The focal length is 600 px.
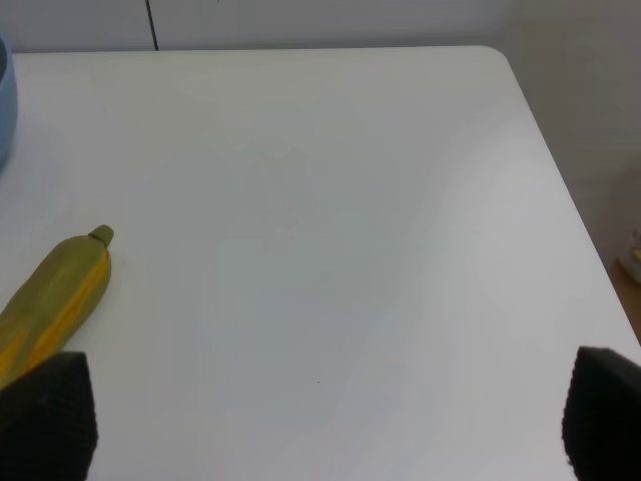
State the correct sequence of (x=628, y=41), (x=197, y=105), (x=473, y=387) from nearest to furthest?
(x=473, y=387)
(x=197, y=105)
(x=628, y=41)

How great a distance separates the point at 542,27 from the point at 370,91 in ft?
0.78

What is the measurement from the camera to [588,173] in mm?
940

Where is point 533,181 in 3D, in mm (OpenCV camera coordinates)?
(197, -57, 555)

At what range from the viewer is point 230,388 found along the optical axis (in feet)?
1.39

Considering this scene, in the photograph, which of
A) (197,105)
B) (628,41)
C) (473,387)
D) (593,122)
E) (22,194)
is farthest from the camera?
(593,122)

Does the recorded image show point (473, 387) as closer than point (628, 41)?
Yes

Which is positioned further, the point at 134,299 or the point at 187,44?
the point at 187,44

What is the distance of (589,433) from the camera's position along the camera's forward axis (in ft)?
0.34

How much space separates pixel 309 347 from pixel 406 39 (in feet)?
1.37

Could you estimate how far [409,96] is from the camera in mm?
635

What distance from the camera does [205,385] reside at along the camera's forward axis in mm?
425

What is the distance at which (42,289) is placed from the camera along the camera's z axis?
0.43 m

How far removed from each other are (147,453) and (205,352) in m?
0.08

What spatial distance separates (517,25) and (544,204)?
0.911 feet

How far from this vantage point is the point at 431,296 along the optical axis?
47.3cm

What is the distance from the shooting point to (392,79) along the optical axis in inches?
25.68

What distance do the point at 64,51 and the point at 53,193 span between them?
0.712 feet

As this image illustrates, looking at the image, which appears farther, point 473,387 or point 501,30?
point 501,30

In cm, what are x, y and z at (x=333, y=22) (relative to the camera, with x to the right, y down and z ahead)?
(1.7, -24.5, 67.0)

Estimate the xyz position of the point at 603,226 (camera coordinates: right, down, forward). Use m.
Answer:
(0.497, -0.030, 1.061)

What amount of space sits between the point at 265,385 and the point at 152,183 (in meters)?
0.23

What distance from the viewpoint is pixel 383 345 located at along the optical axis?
0.45 metres
